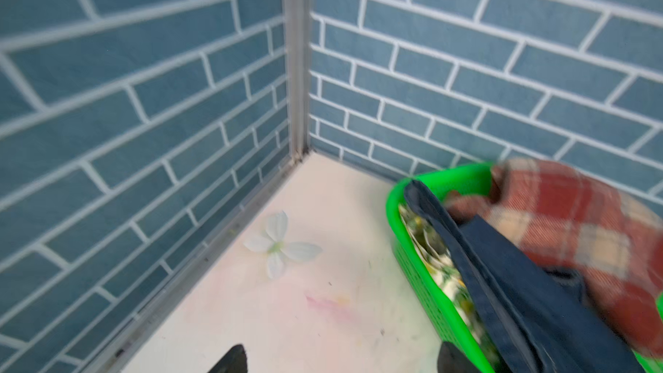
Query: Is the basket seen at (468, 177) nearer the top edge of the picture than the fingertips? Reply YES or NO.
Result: YES.
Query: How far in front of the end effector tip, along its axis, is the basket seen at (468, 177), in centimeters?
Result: The along-axis distance from the fingertips to the basket seen at (468, 177) works out to 29.8 centimeters.
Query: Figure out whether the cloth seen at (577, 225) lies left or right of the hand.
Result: To reach the cloth seen at (577, 225), the hand has to go right.
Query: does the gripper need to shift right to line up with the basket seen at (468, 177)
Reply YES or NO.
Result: YES
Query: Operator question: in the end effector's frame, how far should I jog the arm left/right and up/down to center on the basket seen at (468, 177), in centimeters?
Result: To center the basket seen at (468, 177) on the tool axis, the gripper moves 20.3 centimeters to the right and 3.9 centimeters down.
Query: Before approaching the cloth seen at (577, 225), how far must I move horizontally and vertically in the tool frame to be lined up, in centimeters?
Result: To line the gripper up with the cloth seen at (577, 225) in its own frame, it should move 26.4 centimeters to the right and 4.6 centimeters down.
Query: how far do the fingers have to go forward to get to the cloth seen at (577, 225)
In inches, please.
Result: Along the tool axis, the cloth seen at (577, 225) sits beyond the tool tip by 6.7 inches.
